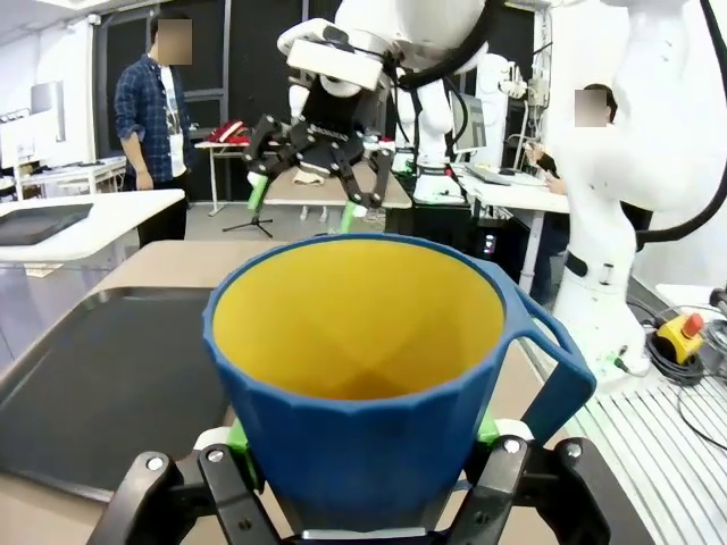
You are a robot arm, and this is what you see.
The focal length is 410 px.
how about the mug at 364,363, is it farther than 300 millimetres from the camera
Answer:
no
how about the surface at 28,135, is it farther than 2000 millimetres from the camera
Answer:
yes
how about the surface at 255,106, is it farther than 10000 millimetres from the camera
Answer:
no
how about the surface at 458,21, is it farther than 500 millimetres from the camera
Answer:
no
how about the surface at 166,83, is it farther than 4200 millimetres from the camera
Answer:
no
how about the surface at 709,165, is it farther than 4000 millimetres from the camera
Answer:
no
